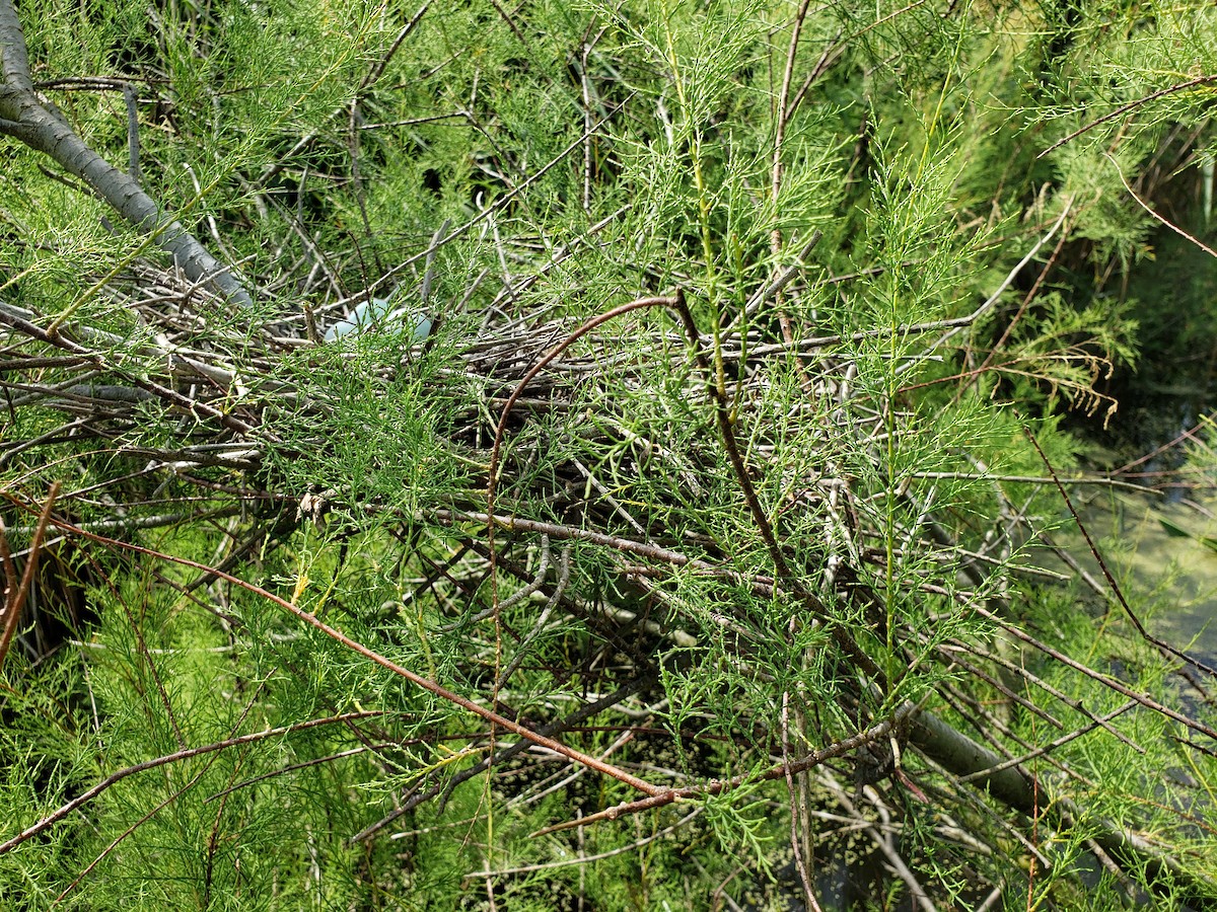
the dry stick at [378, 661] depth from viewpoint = 777 millimetres
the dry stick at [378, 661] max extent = 380 millimetres
